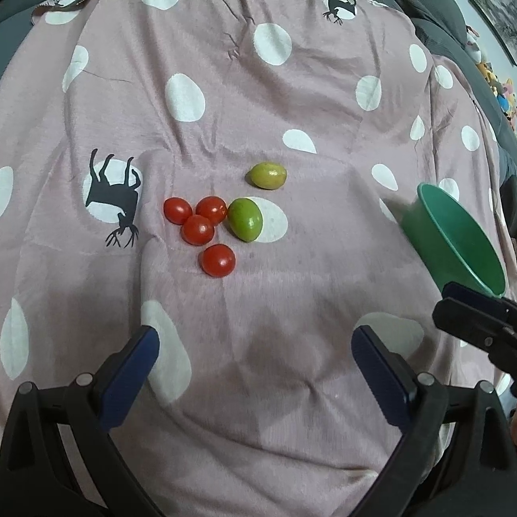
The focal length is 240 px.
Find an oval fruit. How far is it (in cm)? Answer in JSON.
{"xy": [197, 232], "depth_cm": 21.3}
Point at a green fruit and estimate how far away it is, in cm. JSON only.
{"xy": [243, 214], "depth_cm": 22.8}
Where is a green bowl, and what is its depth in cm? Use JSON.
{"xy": [460, 264], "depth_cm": 19.7}
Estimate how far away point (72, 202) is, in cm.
18.7
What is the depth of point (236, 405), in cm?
12.4
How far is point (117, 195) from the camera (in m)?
0.211
